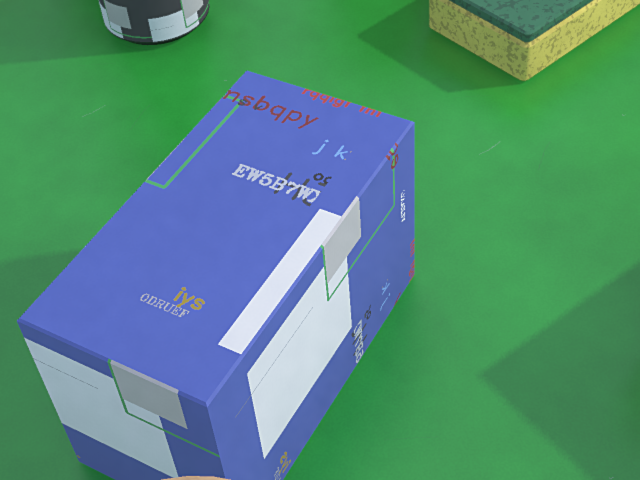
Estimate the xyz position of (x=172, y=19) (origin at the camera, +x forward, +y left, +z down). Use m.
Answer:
(0.508, 0.070, -0.105)

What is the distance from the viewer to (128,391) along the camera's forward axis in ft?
0.983

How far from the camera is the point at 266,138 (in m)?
0.350

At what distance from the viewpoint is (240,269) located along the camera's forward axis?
31.2 centimetres

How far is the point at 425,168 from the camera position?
449 millimetres

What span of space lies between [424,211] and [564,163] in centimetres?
6.5

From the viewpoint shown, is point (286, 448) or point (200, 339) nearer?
point (200, 339)

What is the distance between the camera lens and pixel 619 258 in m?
0.408

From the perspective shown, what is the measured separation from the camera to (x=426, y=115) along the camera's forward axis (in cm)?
47.2

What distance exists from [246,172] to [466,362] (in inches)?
4.24

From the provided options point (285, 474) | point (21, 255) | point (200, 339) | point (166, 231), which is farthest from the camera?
point (21, 255)

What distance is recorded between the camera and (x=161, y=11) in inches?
19.78

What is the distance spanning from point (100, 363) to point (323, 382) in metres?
0.087

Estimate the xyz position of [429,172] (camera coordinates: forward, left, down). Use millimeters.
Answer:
(447, -46, -28)

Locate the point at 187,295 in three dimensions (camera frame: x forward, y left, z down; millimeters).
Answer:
(306, 38, 16)

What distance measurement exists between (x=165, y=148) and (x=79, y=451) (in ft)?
0.523

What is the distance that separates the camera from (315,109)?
358mm

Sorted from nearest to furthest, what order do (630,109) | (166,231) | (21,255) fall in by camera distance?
(166,231), (21,255), (630,109)

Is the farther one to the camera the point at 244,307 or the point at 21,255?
the point at 21,255

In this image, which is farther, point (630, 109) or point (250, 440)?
point (630, 109)

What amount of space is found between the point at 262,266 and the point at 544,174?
0.570 feet

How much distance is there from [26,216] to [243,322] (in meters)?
0.181

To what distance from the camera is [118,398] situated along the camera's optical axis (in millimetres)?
307
